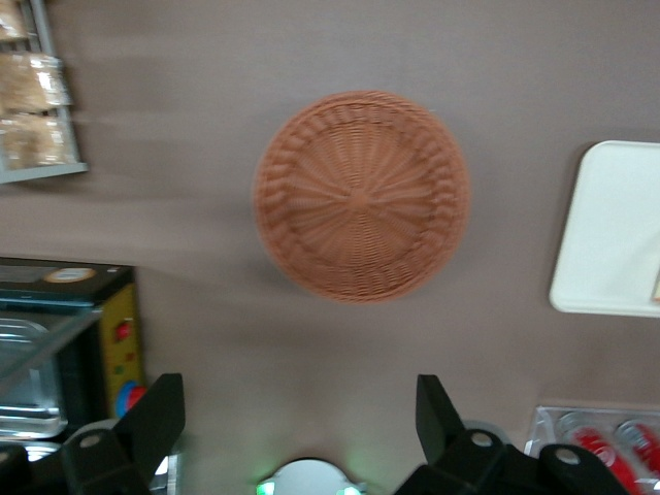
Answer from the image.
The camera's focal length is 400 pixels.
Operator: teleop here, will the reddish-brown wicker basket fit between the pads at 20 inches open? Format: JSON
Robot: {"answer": true}
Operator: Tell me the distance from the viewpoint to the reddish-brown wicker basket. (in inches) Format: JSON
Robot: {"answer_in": 23.0}
